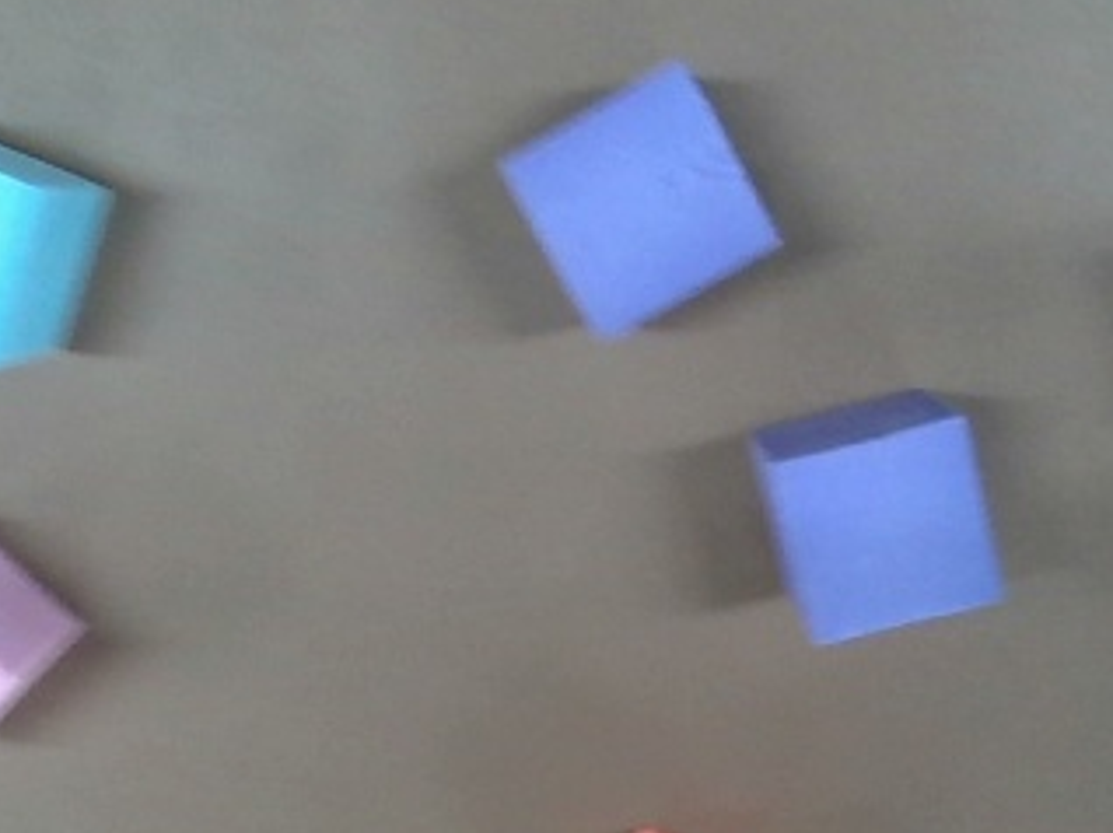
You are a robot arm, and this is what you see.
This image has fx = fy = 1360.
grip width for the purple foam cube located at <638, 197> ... 6.1 centimetres
